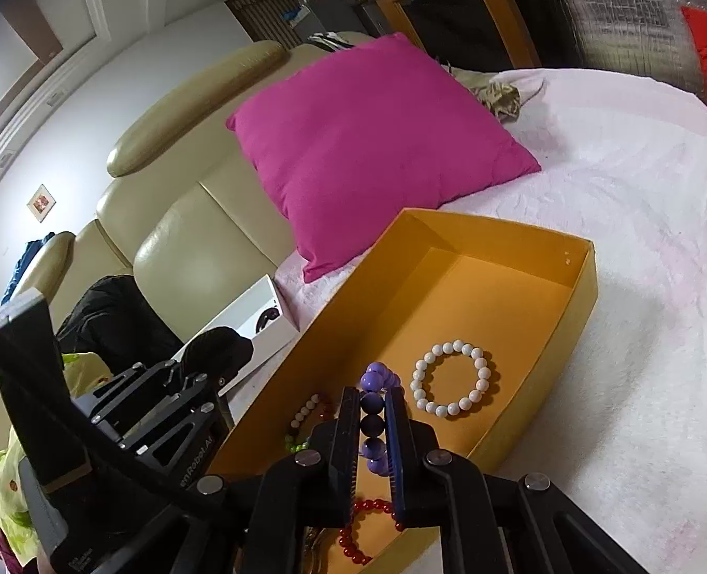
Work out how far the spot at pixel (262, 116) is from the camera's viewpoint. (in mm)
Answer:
Close to 449 mm.
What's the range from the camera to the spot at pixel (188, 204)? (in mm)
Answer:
Looks like 528 mm.
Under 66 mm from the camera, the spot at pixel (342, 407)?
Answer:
no
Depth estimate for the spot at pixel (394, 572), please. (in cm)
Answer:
Somewhere near 15.0 cm.
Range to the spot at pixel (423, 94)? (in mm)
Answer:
About 399 mm from the camera.
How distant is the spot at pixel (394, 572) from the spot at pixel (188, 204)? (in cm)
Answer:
Just about 61.5 cm.
